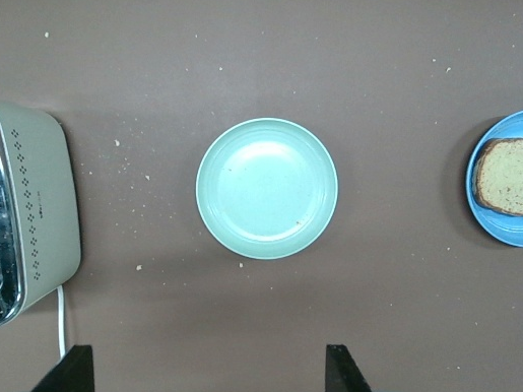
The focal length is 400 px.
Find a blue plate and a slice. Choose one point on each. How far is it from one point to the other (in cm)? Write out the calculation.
Blue plate: pixel (267, 184), depth ≈ 56.8 cm
Slice: pixel (515, 177), depth ≈ 54.9 cm
Offset across the image ≈ 34.8 cm
Depth offset = 56.8 - 54.9 = 1.9 cm
Straight-line distance = √(offset across the image² + depth offset²) = √(34.8² + 1.9²) = 34.9 cm
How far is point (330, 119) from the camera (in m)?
0.56
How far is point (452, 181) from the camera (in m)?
0.57
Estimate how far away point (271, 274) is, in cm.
58.8
